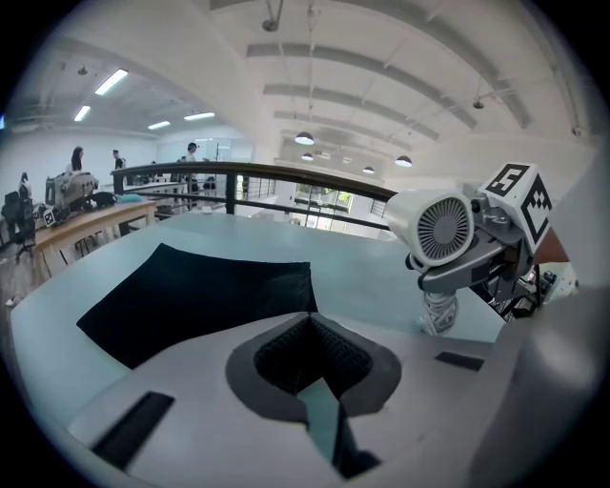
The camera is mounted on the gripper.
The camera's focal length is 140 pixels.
curved black railing (x, y) ... x=285, y=172
the point at x=369, y=263 distance from the point at x=216, y=224 ... 57.2 centimeters
distance from camera to the point at x=219, y=251 ... 34.5 centimeters
the dark fabric at x=190, y=295 camera depth ... 18.7 centimeters
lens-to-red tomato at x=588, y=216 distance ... no red tomato in this image
